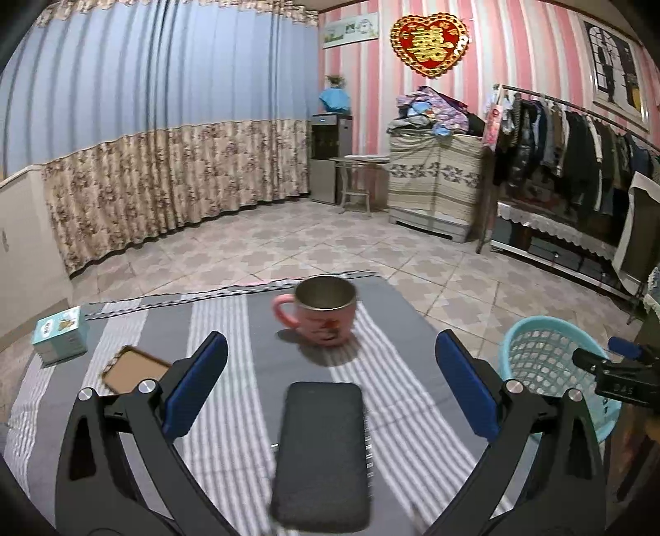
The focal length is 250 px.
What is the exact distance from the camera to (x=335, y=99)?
2.384 metres

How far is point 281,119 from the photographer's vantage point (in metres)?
2.450

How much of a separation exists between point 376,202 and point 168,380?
2.673m

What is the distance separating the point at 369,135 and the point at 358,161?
0.440 meters

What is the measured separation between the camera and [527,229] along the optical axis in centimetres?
151.3

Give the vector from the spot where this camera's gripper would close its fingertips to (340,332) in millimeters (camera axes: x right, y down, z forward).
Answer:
(13, 47, 158)

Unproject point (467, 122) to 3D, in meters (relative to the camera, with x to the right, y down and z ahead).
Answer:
(1.091, -1.111, 1.587)

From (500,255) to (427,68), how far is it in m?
1.881

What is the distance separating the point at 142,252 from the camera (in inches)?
65.74

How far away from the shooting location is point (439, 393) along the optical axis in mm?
236

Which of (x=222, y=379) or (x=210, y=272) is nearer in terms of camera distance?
(x=222, y=379)

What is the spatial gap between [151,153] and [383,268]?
2.026 metres

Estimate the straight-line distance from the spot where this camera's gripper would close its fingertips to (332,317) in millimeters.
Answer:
146

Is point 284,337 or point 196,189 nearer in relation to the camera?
point 284,337

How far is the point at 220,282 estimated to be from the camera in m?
1.336

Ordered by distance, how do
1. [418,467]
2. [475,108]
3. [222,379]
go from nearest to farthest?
[418,467], [222,379], [475,108]

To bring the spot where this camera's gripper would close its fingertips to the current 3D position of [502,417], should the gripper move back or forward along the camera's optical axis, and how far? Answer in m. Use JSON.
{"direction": "back", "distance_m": 0.077}

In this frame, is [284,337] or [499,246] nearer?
[284,337]

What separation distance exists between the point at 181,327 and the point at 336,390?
0.243 metres

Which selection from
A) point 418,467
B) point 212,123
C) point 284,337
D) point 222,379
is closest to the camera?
point 418,467

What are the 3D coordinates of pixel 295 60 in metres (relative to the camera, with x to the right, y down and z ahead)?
(-0.395, -2.318, 2.233)

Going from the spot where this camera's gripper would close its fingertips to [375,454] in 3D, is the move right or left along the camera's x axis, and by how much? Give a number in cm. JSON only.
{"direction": "right", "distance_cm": 4.2}

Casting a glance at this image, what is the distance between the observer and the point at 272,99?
89.55 inches

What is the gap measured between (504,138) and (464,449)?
78.57 inches

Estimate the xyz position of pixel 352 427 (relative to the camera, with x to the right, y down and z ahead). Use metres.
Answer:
(0.020, 0.149, 0.193)

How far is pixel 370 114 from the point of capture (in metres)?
2.410

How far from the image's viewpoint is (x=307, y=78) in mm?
2447
